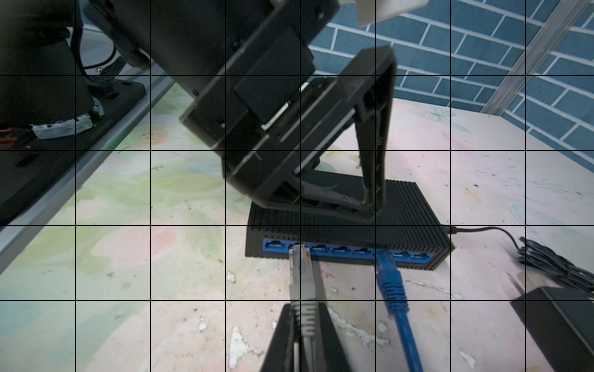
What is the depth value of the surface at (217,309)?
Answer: 116 millimeters
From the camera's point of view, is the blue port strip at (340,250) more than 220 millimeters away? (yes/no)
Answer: no
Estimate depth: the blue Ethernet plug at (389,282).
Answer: 127 millimeters
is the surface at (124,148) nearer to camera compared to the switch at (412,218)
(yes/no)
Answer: no
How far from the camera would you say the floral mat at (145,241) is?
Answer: 135 millimeters
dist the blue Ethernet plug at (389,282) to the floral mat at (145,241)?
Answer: 157 millimeters
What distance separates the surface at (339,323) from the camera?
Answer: 122 millimeters
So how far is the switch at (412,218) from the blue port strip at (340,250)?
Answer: 59 millimeters
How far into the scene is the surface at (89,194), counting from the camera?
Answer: 151 millimeters
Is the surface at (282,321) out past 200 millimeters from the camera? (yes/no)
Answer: no
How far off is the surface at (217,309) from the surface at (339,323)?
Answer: 71 millimeters
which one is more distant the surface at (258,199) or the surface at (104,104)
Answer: the surface at (104,104)
